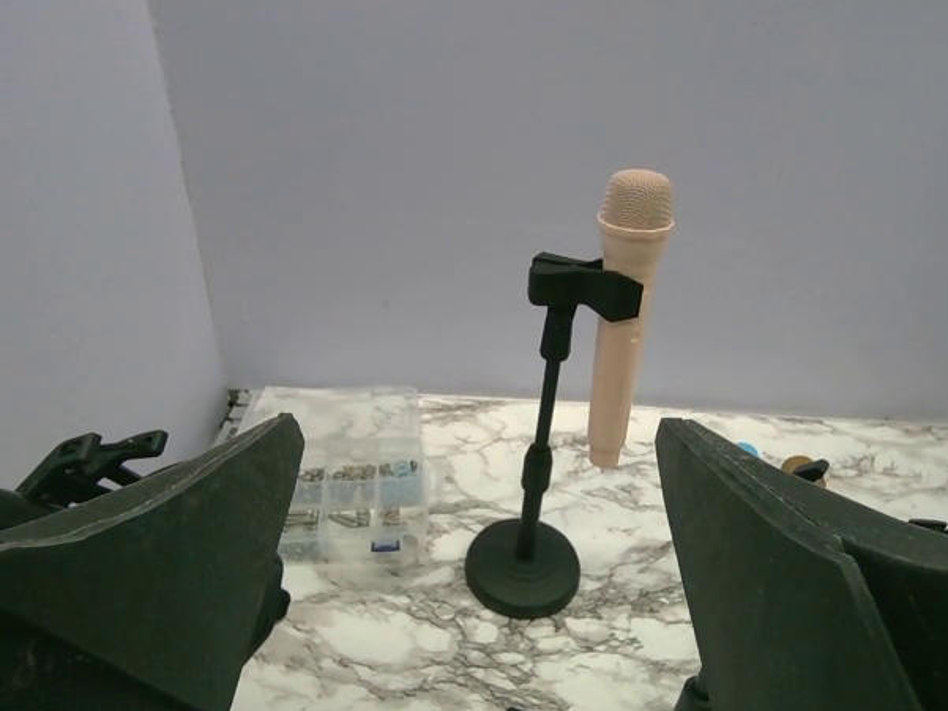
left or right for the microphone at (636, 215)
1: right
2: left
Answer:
1
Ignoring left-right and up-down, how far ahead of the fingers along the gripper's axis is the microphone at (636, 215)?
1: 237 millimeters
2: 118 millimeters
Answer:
1
